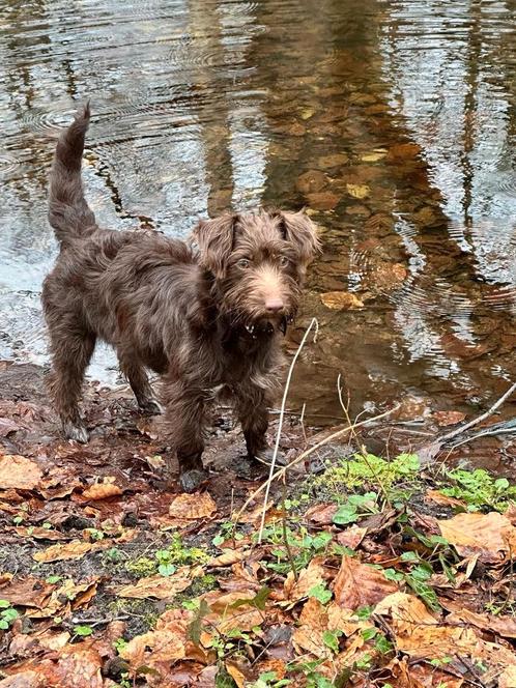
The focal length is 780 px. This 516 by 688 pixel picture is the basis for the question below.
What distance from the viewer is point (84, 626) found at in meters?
2.98

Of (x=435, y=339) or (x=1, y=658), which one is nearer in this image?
(x=1, y=658)

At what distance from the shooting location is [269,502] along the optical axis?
14.0ft

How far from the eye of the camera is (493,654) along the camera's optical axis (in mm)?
2609

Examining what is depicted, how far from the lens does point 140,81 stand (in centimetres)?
1320

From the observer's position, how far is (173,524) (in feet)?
13.8

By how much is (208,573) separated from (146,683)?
2.39ft

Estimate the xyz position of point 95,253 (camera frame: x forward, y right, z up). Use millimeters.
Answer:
(5430, -1122, 627)

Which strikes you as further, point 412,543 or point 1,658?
point 412,543

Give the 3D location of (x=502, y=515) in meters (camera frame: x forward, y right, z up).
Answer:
(3.52, 1.10, -0.77)

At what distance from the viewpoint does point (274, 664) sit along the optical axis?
268 cm

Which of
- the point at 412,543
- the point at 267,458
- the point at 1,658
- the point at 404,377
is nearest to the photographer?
the point at 1,658

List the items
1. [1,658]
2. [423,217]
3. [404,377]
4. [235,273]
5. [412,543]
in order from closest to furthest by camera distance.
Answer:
1. [1,658]
2. [412,543]
3. [235,273]
4. [404,377]
5. [423,217]

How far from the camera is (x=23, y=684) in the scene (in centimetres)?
257

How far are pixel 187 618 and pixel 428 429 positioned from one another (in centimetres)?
302

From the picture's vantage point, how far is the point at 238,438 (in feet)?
18.9

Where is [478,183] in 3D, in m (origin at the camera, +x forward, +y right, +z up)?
(9.04, 2.54, 1.84)

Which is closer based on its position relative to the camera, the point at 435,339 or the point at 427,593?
the point at 427,593

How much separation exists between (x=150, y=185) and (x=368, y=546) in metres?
7.06

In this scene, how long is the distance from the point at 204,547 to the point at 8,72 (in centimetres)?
1187

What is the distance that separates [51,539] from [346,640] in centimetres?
171

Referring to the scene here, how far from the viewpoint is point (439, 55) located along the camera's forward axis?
13.4 m

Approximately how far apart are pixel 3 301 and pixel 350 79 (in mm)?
7571
